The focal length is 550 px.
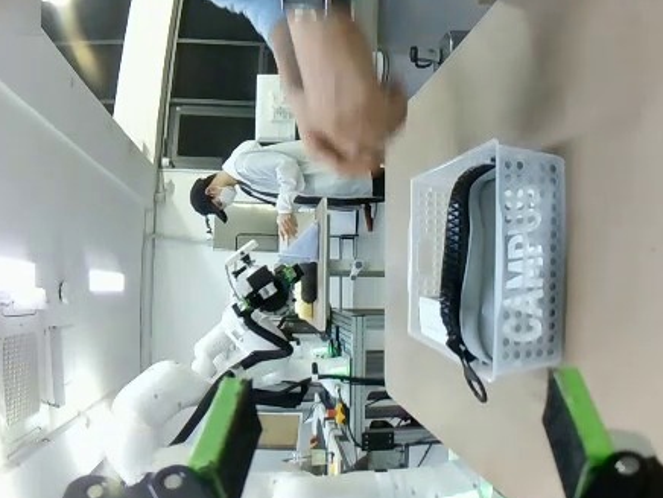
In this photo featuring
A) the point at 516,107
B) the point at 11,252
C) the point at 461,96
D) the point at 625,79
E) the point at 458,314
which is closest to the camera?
the point at 625,79

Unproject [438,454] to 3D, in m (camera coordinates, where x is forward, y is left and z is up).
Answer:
(2.326, -0.471, -0.935)

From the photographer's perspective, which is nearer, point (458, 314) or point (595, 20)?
point (595, 20)

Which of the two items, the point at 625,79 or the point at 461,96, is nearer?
the point at 625,79

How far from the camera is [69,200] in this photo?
12.087 ft

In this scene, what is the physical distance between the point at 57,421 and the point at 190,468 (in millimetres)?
3911

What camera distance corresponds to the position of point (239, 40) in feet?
19.176

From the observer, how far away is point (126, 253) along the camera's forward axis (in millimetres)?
5064

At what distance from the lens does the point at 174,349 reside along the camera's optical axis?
5752 mm

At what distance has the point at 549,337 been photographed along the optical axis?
46.4 cm

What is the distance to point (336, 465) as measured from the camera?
7.803 feet

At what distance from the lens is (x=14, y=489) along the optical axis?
2.603 meters

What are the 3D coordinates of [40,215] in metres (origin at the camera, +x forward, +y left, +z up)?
(3.219, 1.901, 0.192)

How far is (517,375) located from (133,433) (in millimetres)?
707

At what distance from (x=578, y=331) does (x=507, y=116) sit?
271 mm

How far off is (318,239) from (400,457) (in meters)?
1.064

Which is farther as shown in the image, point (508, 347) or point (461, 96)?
point (461, 96)

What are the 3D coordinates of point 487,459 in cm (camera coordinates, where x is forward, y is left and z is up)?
(62.8, -18.9, -26.4)

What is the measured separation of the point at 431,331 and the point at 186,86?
19.071 feet

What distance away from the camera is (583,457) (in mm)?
109

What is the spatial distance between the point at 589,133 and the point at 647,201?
3.96 inches

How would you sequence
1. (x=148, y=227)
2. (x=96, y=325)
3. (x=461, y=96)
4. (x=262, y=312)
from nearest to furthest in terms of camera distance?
(x=461, y=96) → (x=262, y=312) → (x=96, y=325) → (x=148, y=227)

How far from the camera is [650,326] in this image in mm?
344
